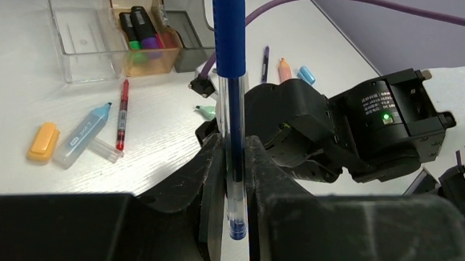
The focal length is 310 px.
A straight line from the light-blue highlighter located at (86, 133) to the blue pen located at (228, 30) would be 359 millimetres long.
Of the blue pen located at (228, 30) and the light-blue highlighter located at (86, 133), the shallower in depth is the blue pen.
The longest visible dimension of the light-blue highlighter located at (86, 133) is 102 millimetres.
